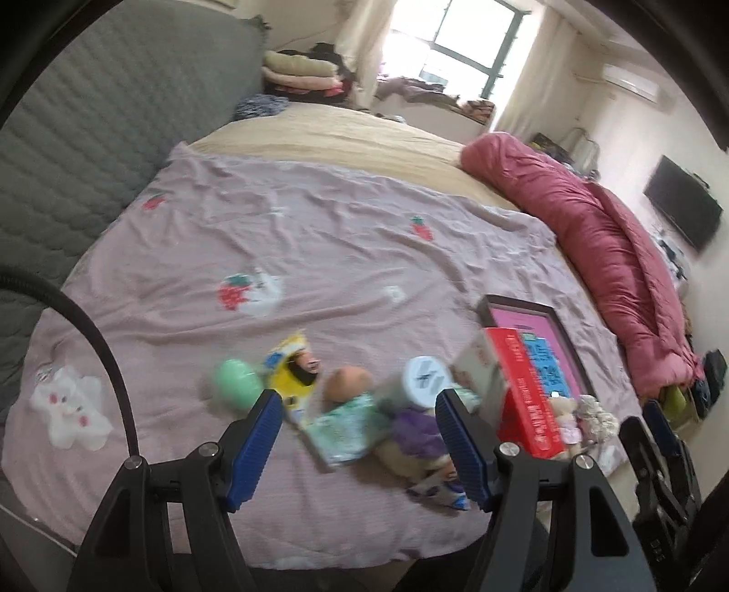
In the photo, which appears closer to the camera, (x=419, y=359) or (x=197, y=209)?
(x=419, y=359)

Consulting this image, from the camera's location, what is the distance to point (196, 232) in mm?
400

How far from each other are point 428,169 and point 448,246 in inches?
21.36

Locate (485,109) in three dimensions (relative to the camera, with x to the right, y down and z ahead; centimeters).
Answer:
(135.9, -226.8, 219.8)

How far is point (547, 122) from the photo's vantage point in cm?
217.1

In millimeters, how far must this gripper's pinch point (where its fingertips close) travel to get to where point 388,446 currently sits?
152

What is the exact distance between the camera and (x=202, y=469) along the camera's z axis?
63 millimetres

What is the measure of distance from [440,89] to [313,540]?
3496 millimetres

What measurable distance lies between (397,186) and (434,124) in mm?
2534

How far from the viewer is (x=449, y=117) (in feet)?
7.64

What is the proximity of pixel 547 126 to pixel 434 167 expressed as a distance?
114.10 inches

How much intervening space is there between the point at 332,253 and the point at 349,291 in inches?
3.72

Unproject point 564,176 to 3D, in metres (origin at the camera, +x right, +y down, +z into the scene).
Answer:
(0.934, -0.648, 0.904)

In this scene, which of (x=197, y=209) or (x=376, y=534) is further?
(x=197, y=209)

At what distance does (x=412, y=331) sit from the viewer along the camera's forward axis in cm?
40.0

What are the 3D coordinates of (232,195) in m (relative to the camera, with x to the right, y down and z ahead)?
(-0.261, -0.249, 0.485)

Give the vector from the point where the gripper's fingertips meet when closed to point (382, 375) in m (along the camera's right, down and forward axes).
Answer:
(0.027, 0.037, 0.209)

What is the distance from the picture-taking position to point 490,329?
1.045 ft

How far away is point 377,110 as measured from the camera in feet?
7.44

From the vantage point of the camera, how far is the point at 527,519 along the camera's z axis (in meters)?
0.04

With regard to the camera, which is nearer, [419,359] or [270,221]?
[419,359]

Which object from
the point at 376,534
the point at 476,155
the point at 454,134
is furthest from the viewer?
the point at 454,134

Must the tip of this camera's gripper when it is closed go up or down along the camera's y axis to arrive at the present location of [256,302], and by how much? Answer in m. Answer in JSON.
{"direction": "up", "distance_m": 0.055}

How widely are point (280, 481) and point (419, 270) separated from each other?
1.327 ft

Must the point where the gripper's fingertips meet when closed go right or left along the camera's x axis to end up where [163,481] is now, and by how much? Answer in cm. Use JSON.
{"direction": "left", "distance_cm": 5.9}

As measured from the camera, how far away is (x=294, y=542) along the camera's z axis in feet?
0.64

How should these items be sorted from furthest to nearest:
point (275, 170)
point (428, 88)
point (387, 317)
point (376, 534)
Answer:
point (428, 88) > point (275, 170) > point (387, 317) > point (376, 534)
